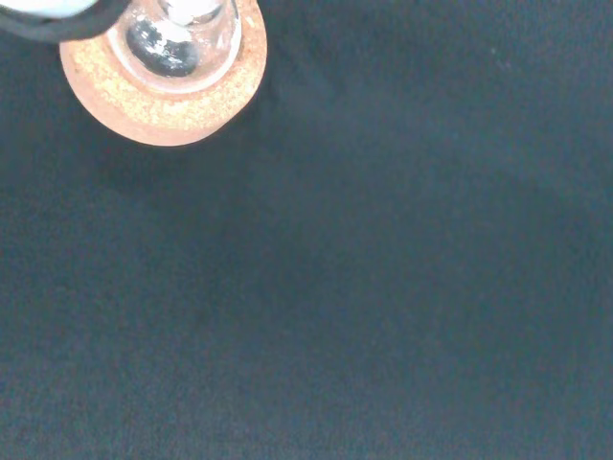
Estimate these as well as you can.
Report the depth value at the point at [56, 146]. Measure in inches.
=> Depth: 9.2 inches.
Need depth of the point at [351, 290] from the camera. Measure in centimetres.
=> Its depth is about 28.4 centimetres.
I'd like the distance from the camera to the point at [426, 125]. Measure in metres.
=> It's about 0.309 metres away.
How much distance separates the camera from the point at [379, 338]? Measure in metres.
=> I'd estimate 0.289 metres.
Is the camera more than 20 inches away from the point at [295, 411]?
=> nope
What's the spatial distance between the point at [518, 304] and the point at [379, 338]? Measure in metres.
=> approx 0.091 metres
